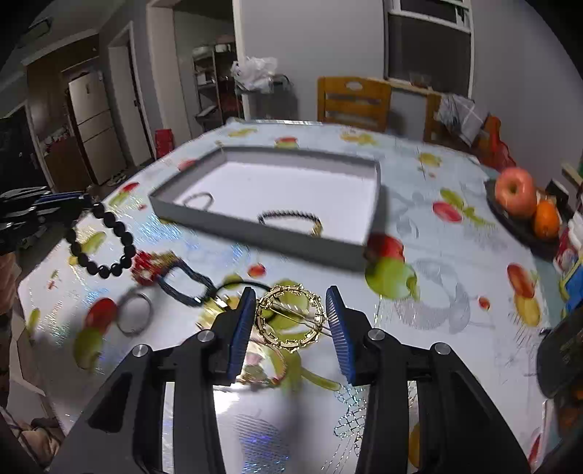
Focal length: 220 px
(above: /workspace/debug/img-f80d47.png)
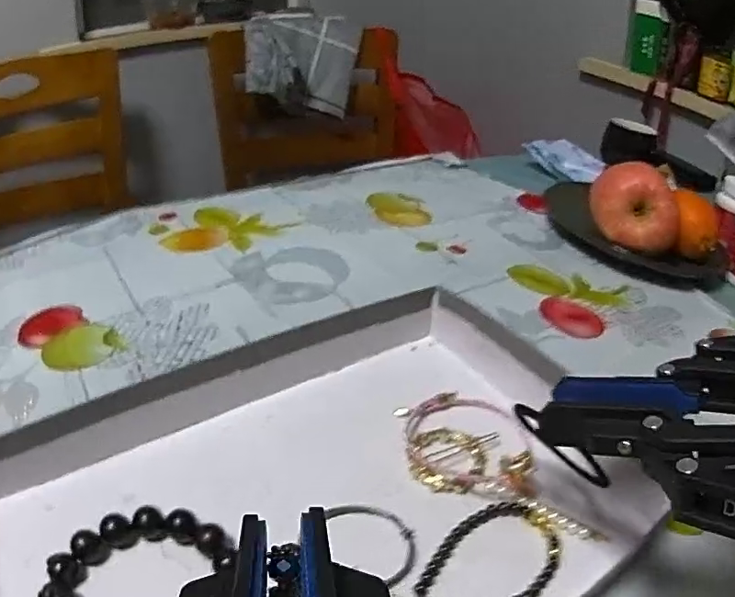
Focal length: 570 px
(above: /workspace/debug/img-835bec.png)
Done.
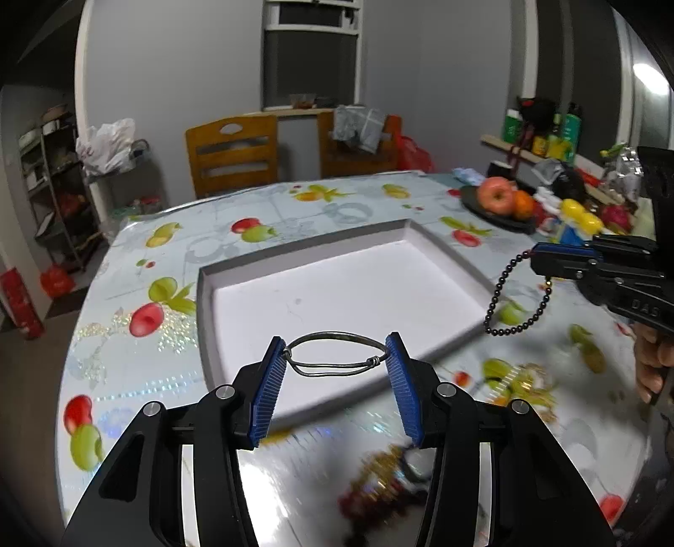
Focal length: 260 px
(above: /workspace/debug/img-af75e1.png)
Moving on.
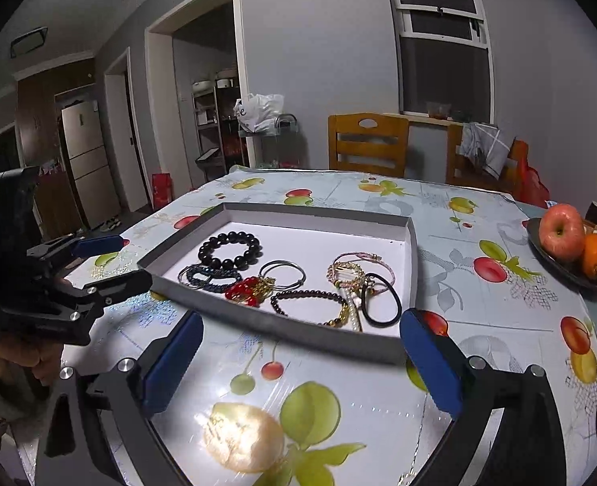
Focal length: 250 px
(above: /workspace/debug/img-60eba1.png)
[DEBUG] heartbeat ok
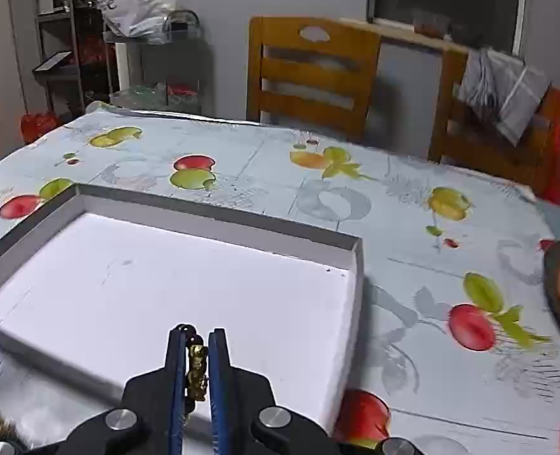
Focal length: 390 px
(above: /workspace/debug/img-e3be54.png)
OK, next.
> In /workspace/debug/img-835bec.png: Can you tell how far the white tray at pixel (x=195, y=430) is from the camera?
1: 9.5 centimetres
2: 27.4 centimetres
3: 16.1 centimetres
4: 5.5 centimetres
2: 27.4 centimetres
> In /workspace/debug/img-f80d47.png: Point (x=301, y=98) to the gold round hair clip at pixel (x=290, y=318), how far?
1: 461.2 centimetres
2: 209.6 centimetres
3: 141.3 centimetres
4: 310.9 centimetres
3: 141.3 centimetres
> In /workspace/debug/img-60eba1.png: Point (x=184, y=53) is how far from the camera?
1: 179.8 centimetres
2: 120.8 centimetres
1: 179.8 centimetres
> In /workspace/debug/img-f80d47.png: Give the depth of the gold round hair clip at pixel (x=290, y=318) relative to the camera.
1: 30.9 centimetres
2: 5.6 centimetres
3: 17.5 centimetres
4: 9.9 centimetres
3: 17.5 centimetres
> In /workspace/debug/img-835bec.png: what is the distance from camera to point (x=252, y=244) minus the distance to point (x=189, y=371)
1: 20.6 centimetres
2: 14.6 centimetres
1: 20.6 centimetres
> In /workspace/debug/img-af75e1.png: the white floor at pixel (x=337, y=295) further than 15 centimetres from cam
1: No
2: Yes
2: Yes
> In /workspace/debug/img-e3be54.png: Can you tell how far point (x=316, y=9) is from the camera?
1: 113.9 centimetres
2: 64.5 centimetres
1: 113.9 centimetres
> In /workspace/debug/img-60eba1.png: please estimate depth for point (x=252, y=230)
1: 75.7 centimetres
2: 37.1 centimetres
2: 37.1 centimetres
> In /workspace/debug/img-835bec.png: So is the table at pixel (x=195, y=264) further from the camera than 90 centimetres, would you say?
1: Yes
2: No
2: No
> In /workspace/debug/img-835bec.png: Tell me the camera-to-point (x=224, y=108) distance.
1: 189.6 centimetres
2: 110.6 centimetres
2: 110.6 centimetres
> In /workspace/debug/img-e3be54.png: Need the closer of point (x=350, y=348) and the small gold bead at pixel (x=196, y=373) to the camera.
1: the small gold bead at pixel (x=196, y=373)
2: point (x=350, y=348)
1: the small gold bead at pixel (x=196, y=373)
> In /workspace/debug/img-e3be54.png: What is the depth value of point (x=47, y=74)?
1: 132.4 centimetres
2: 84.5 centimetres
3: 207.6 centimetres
3: 207.6 centimetres
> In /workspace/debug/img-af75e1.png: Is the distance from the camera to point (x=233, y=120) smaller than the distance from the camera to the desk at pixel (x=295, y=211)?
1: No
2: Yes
1: No
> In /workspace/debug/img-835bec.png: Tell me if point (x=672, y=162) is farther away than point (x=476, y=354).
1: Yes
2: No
1: Yes
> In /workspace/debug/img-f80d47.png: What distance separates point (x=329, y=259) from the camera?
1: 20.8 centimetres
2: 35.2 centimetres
1: 20.8 centimetres
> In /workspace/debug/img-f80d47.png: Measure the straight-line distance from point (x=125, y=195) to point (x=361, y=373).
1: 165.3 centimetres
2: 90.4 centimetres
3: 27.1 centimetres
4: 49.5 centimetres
4: 49.5 centimetres
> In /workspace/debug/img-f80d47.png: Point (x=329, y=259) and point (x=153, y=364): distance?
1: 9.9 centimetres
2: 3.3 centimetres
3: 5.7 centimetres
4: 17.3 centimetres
4: 17.3 centimetres
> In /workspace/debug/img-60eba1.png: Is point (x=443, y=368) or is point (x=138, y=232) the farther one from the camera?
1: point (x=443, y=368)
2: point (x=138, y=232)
2: point (x=138, y=232)
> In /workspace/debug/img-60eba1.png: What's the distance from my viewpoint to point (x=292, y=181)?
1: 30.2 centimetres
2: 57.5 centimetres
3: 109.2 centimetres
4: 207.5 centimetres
2: 57.5 centimetres
